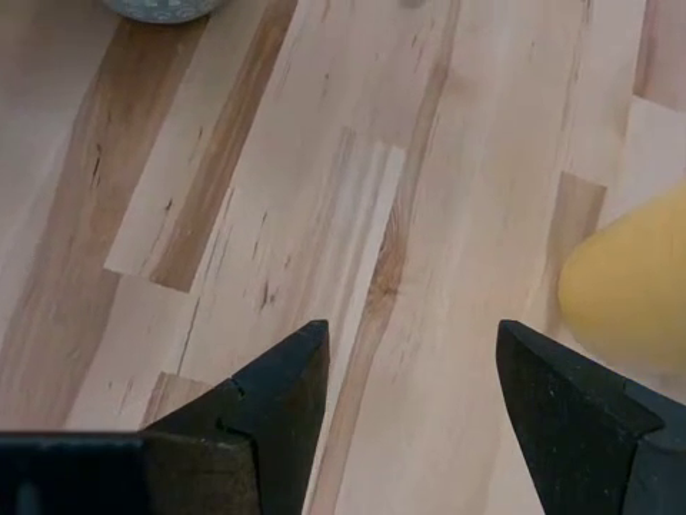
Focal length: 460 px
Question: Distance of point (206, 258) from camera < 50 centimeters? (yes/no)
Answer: yes

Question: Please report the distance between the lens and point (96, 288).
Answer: The z-distance from the camera to point (96, 288) is 23.7 centimeters.

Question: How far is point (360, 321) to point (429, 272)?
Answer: As the crow flies, point (360, 321) to point (429, 272) is 4.6 centimeters.

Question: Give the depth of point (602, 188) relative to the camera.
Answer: The camera is separated from point (602, 188) by 27.3 centimeters.

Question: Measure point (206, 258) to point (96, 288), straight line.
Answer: Going straight from point (206, 258) to point (96, 288) covers 5.4 centimeters.

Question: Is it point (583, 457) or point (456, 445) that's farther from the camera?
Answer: Of point (583, 457) and point (456, 445), the one with the larger depth is point (456, 445).

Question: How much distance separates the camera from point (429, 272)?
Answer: The picture puts point (429, 272) at a depth of 25.3 centimeters.

